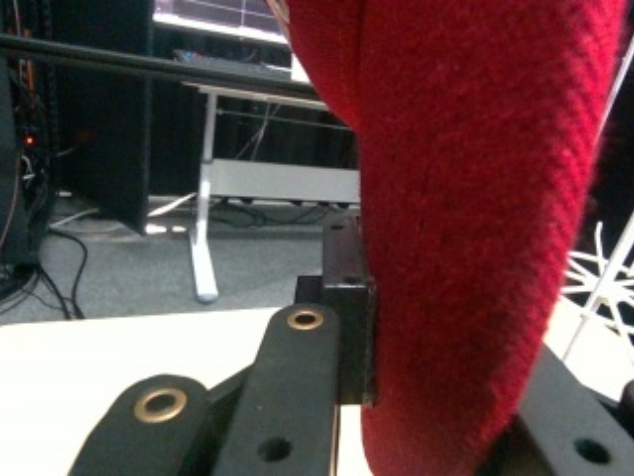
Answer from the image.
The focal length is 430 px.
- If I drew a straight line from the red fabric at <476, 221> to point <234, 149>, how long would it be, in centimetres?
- 182.8 cm.
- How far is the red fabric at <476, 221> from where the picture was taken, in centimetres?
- 5.5 cm.
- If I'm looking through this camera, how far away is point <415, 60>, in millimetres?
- 59 mm.
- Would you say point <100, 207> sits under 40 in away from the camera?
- No.
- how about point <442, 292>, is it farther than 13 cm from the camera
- No.
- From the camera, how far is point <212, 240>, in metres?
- 1.824 m.
